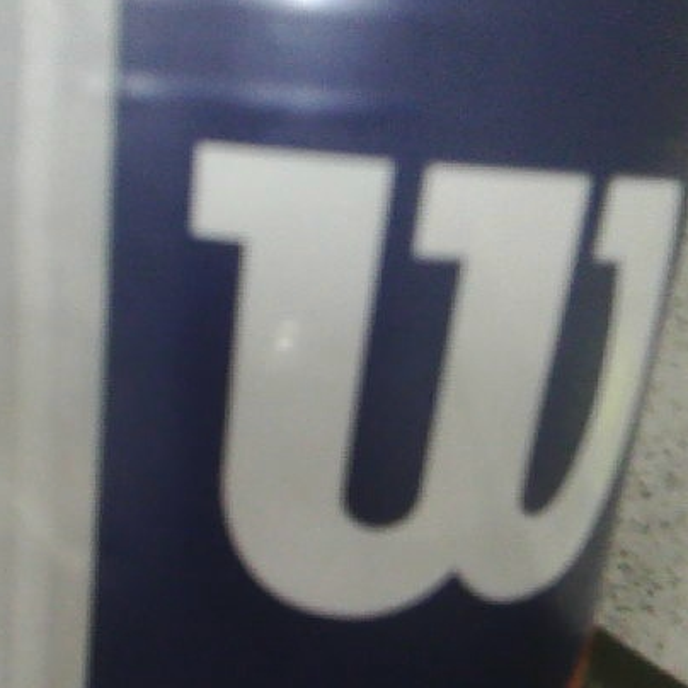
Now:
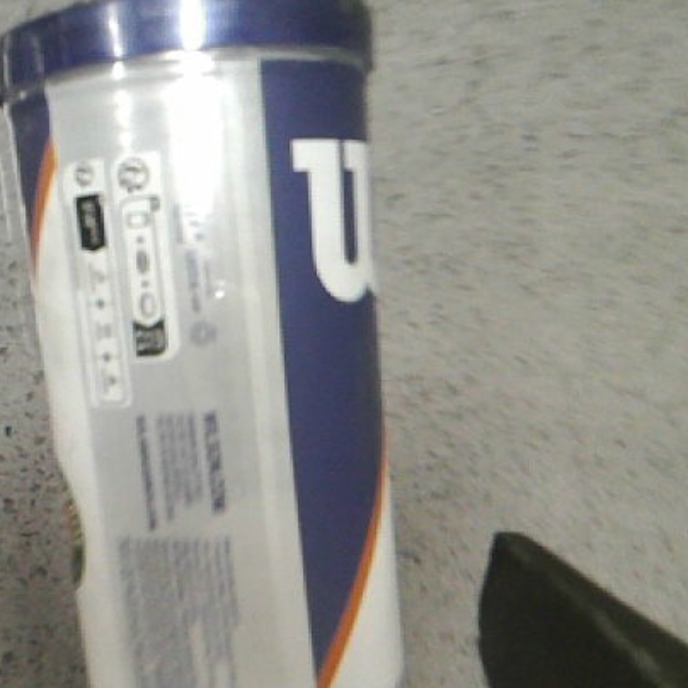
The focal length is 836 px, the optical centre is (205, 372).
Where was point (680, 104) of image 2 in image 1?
out of view
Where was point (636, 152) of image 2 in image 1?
out of view
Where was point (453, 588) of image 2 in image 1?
out of view
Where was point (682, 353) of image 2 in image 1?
out of view
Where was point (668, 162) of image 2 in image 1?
out of view
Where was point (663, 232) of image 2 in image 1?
out of view
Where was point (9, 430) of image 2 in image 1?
out of view
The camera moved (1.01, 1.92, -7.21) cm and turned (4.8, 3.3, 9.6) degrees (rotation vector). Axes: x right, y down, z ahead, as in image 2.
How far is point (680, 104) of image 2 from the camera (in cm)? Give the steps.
Same point in image 1: out of view, so can't triangulate
Depth ≈ 26.0 cm
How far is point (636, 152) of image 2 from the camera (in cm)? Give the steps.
Same point in image 1: out of view, so can't triangulate
Depth ≈ 25.8 cm
